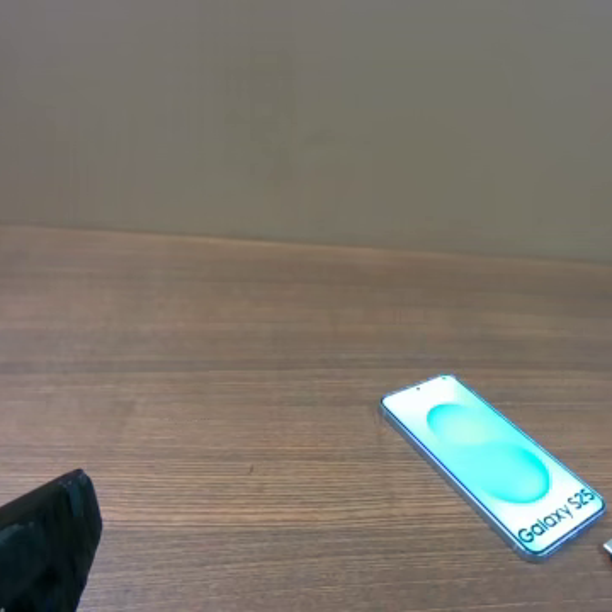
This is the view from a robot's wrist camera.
[request] Please tell me how long the phone is. (Unit: cm) Digits only.
[reply] 14.4
[request] How far is the phone from where the picture was taken (cm)? Digits only.
[reply] 32.7
